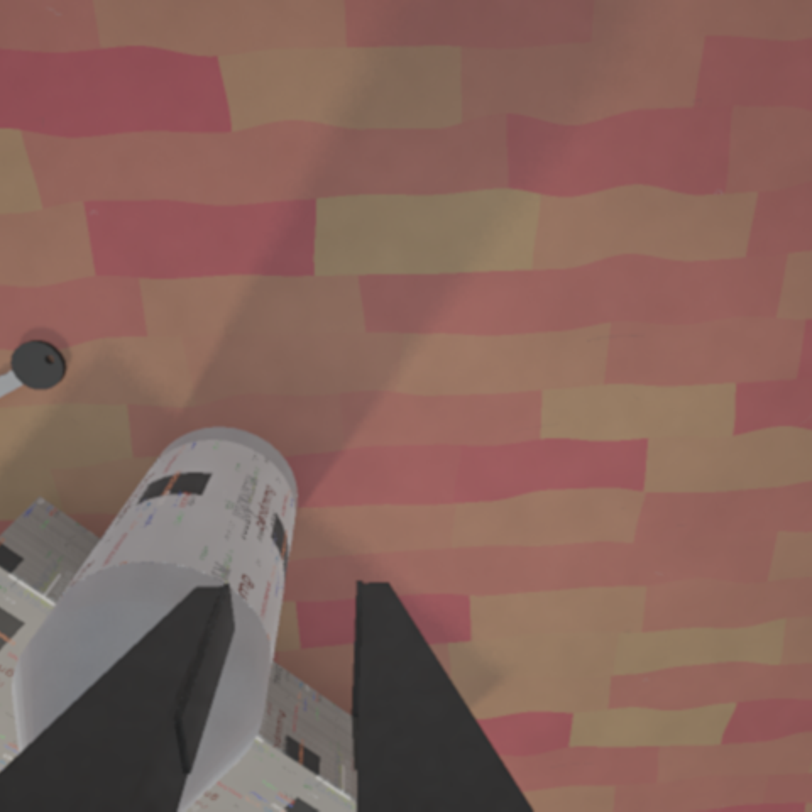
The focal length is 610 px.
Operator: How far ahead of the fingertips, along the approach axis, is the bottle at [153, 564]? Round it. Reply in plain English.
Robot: Along where the gripper points, the separation between its tips and the bottle at [153, 564] is 5 cm.
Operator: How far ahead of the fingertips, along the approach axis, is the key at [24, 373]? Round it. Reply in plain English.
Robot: Along where the gripper points, the separation between its tips and the key at [24, 373] is 14 cm.
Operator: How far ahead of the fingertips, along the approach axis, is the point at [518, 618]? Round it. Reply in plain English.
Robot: Along where the gripper points, the separation between its tips and the point at [518, 618] is 16 cm.
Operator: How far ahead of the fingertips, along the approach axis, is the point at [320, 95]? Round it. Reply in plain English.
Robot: Along where the gripper points, the separation between its tips and the point at [320, 95] is 15 cm.
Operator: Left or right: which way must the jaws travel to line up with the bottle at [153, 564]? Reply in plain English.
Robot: In this image, the bottle at [153, 564] sits on the gripper's left.
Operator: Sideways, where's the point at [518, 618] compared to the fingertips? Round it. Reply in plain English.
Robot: Seen from the wrist camera, the point at [518, 618] is offset from the fingertips by 9 cm right.
